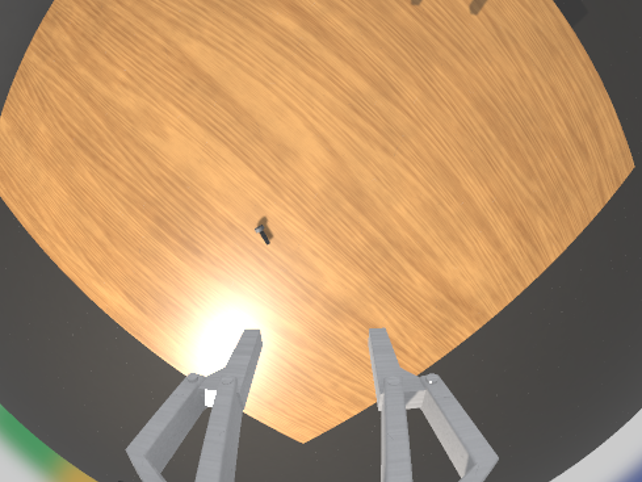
- Work out how far the spot at pixel x=149, y=356 is from the camera's viewpoint. I need it in cm. A rough figure will do.
- 130 cm.
- Is the distance from the camera to the spot at pixel x=373, y=428 greater than the distance to the spot at pixel x=145, y=92?
- Yes.
- If I'm looking through this camera, how far away is the bolt located at x=263, y=234? I need it in cm. A rough figure will do.
- 35 cm.
- Is the spot at pixel x=54, y=217 more distant from the camera than 20 cm?
- Yes.
- How far from the camera would you say the spot at pixel x=464, y=57 is? I need it in cm. A rough figure will do.
- 28 cm.
